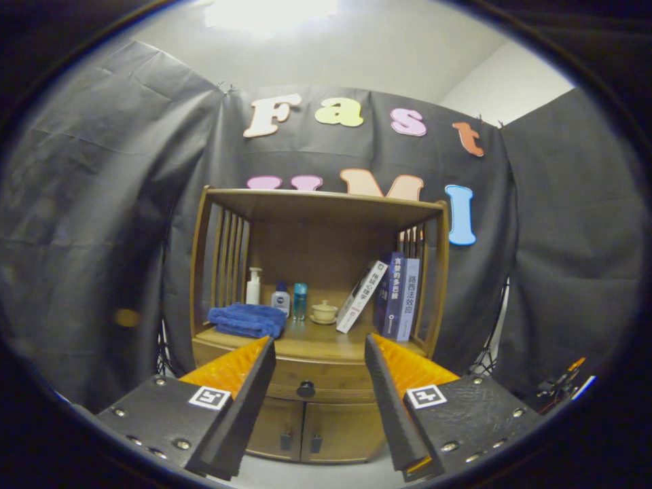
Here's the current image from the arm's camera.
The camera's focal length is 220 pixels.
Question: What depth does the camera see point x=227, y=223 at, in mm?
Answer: Somewhere near 604 mm.

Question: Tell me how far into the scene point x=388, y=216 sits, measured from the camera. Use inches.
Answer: It's 23.0 in away.

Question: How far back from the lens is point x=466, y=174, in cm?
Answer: Estimated at 90.2 cm.

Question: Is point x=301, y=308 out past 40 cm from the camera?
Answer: Yes

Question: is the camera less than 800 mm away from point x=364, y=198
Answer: Yes

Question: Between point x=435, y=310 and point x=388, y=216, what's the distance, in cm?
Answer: They're about 30.4 cm apart.

